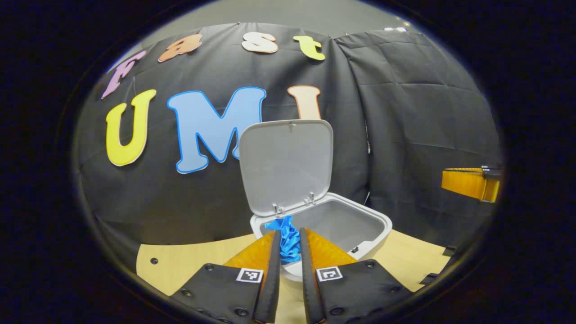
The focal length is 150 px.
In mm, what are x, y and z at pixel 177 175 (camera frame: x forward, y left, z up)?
(416, 411, -47)

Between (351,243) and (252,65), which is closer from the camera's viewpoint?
(351,243)

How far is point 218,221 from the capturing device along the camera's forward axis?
517mm

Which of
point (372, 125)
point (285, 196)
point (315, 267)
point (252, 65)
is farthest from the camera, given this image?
point (372, 125)

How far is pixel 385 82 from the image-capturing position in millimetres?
562

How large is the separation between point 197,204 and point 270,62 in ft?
2.636

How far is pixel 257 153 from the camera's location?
261 mm

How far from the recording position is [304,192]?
1.136 ft

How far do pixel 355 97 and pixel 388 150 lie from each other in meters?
0.423

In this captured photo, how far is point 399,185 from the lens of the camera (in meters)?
0.633

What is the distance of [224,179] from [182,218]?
27.9 cm

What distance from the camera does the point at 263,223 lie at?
0.879ft

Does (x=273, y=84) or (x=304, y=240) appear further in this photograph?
(x=273, y=84)

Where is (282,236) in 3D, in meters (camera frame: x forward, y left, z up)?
(0.118, 0.006, -0.077)

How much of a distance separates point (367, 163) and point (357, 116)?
342 mm

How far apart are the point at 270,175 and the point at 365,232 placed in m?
0.237

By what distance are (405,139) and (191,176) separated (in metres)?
1.012

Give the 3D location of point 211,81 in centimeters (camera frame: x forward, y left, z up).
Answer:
(42.3, 30.6, 37.2)

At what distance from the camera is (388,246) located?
336 millimetres

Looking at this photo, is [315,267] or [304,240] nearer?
[315,267]

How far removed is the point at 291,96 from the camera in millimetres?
637

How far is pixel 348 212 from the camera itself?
0.276 metres

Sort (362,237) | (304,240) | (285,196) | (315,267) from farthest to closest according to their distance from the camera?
(285,196) → (362,237) → (304,240) → (315,267)
